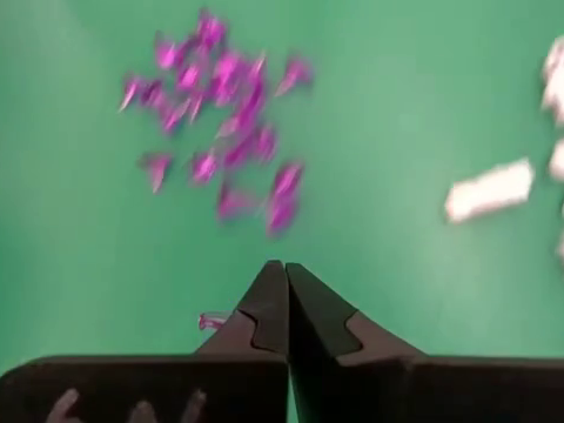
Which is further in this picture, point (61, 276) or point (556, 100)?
point (61, 276)

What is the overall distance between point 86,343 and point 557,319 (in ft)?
0.822

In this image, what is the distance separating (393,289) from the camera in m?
0.199

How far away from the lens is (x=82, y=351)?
223 millimetres

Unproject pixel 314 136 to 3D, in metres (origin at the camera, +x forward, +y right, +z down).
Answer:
(0.226, 0.018, -0.043)

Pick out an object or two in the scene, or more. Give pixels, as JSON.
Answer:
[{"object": "small purple trinket", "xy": [212, 320]}]

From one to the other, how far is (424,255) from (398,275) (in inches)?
0.65

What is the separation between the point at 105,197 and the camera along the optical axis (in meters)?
0.244

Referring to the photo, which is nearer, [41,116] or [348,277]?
[348,277]

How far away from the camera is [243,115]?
237 millimetres

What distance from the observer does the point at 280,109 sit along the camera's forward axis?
23.4cm

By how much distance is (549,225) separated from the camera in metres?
0.193

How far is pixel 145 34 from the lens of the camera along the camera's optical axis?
26.9 centimetres

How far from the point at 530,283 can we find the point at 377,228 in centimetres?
7.3

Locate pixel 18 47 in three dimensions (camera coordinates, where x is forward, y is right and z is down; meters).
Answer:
(0.293, -0.216, -0.134)

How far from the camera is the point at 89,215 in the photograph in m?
0.243

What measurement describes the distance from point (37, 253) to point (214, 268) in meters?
0.129

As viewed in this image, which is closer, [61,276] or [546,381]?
[546,381]
